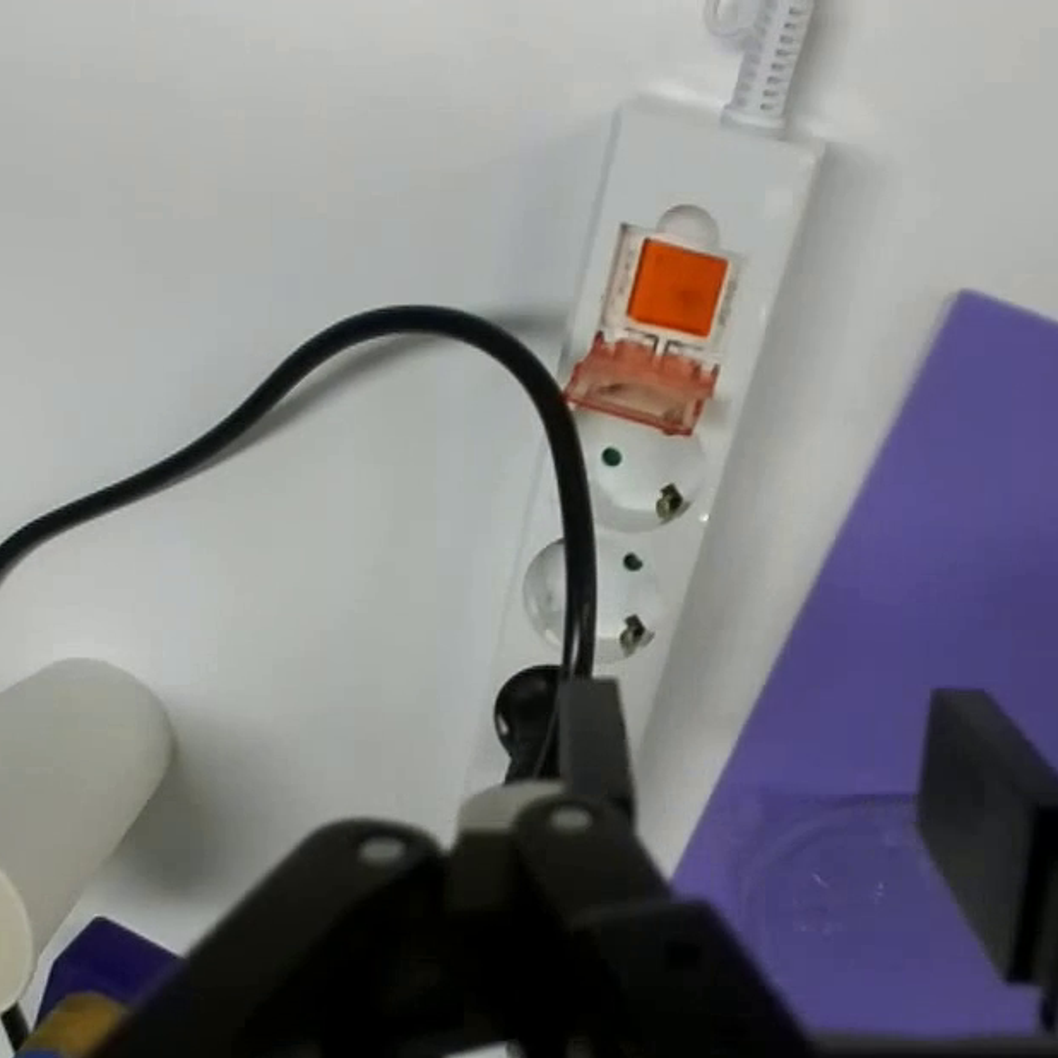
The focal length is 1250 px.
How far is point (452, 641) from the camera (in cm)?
41.8
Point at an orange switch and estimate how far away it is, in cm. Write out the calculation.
Position in the image: (678, 285)
Edge pixels: (633, 278), (720, 300)
Size in the image = √((720 − 633)² + (300 − 278)²) = 90 px
True size ≈ 2.2 cm
Depth = focal length × true size / size in the image = 1250 × 2.2 / 90 = 30.6 cm
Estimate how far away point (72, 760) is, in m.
0.421
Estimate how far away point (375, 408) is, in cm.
38.9
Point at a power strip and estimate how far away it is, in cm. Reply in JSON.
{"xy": [709, 182], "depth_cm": 29.8}
